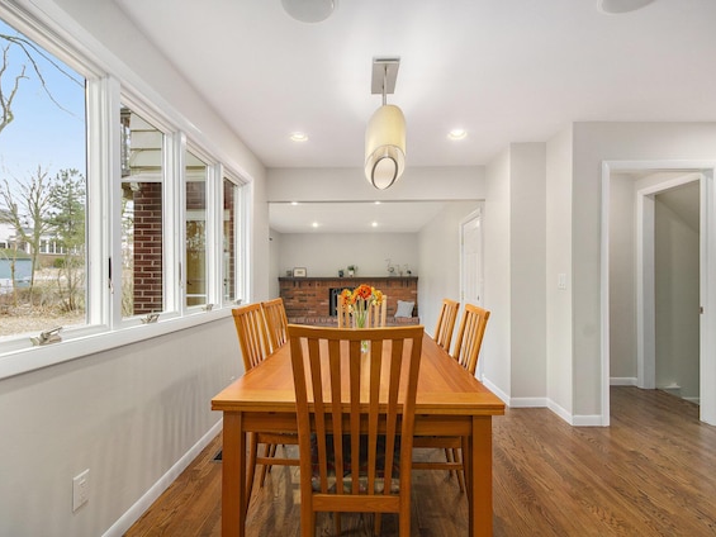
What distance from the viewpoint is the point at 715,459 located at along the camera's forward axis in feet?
7.76

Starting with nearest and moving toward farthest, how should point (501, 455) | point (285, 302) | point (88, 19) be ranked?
point (88, 19), point (501, 455), point (285, 302)

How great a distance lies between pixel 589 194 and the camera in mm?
2898

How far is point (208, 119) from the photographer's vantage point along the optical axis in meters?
2.55

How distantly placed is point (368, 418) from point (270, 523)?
90 centimetres

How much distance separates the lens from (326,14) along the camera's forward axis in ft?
5.27

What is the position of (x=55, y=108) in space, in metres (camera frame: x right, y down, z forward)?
(-1.14, -0.60, 1.40)

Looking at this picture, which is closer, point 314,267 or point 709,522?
point 709,522

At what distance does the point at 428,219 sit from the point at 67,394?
6.48m

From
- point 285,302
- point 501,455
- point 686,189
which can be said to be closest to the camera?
point 501,455

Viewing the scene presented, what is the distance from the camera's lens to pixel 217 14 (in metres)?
1.66

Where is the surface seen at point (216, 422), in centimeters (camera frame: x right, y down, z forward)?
(-104, 113, 273)

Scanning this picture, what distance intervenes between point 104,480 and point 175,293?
3.33 feet

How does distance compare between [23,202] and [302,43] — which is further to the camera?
[302,43]

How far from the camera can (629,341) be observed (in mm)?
3924

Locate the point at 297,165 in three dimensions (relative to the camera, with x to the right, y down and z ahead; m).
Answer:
(-0.64, -1.08, 3.92)

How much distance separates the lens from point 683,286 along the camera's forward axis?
151 inches

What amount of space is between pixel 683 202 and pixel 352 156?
3.32 metres

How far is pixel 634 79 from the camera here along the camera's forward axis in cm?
223

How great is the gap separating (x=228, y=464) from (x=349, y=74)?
2.02 m

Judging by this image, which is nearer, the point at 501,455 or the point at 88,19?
the point at 88,19

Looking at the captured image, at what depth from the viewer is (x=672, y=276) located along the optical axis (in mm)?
3837

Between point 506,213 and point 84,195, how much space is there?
3109 mm
